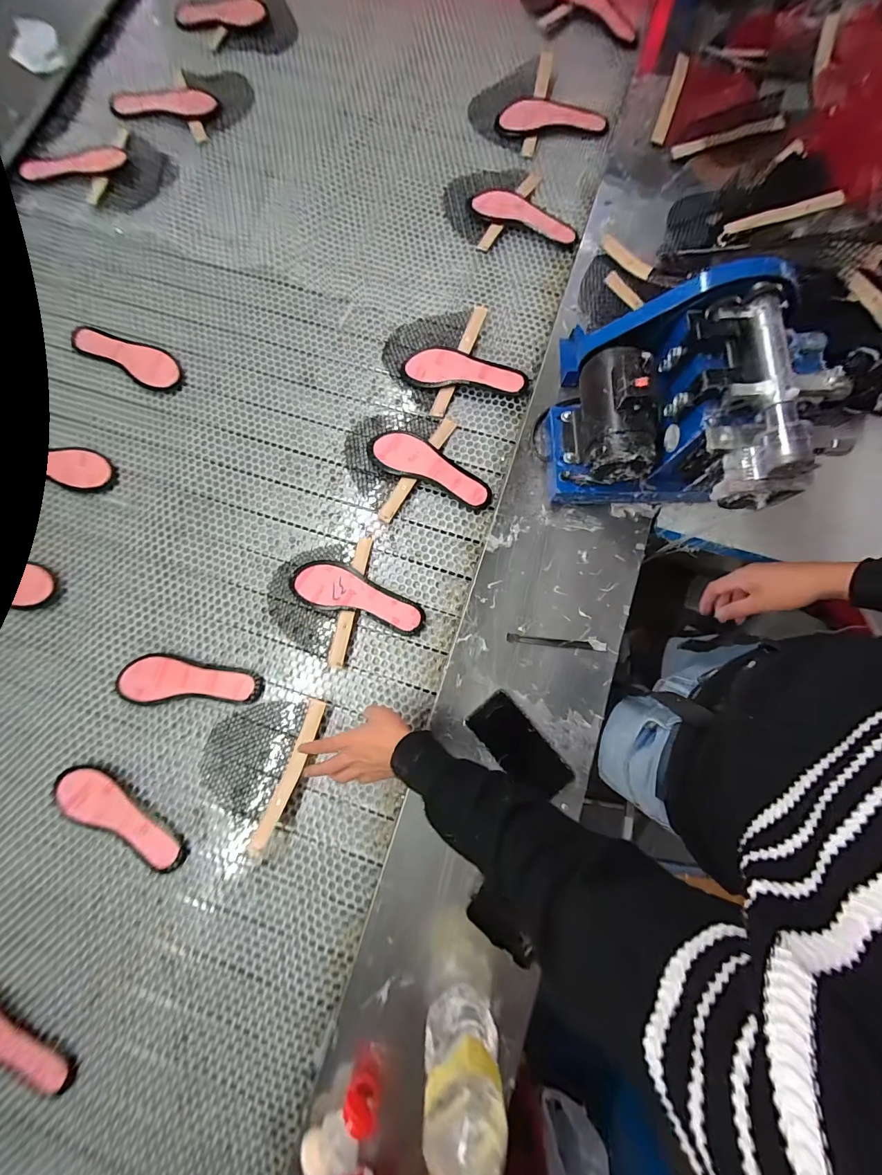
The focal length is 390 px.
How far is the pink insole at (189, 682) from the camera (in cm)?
64.0
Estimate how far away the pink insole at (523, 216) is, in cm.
77.5
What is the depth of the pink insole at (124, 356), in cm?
75.2
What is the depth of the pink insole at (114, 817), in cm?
60.9
